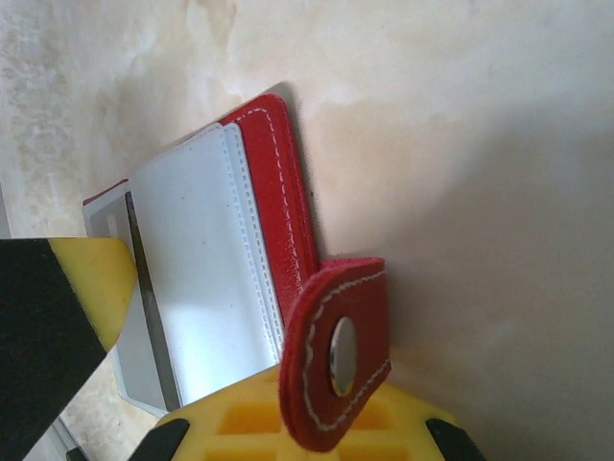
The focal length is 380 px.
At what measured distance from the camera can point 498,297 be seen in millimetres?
63

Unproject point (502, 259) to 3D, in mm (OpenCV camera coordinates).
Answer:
(32, 4, 61)

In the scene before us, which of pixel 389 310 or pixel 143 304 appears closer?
pixel 389 310

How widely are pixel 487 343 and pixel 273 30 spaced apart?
0.082 metres

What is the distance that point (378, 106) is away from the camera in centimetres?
7.3

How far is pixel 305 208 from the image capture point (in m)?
0.087

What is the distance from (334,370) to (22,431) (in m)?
0.084

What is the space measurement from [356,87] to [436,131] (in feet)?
0.065

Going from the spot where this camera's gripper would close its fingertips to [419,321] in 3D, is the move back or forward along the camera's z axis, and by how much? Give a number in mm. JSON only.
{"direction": "back", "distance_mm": 19}

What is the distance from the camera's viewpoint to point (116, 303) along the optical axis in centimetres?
11.4

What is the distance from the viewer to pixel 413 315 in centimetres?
7.5

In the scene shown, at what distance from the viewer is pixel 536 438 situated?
6.2 cm

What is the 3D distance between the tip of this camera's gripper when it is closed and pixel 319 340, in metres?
0.050

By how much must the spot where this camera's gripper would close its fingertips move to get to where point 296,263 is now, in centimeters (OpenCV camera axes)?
(-0.3, -2.9, -0.5)

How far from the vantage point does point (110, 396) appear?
0.242 m

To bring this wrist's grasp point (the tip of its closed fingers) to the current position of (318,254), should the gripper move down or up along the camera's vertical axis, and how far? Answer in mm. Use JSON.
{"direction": "up", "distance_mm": 30}

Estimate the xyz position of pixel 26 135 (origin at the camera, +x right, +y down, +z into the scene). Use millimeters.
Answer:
(-224, -79, 298)

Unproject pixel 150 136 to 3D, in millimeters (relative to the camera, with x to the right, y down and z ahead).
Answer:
(-60, -37, 144)

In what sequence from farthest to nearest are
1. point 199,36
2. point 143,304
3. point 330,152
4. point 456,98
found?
1. point 143,304
2. point 199,36
3. point 330,152
4. point 456,98

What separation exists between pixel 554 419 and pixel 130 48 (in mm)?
169

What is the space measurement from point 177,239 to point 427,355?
7.9 centimetres

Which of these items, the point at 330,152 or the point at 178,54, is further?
the point at 178,54

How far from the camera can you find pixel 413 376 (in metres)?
0.077

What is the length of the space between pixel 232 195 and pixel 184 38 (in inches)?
2.26

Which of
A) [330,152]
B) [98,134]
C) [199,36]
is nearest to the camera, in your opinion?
[330,152]

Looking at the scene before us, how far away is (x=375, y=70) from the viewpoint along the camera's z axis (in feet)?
0.236

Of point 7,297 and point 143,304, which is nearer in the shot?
point 7,297
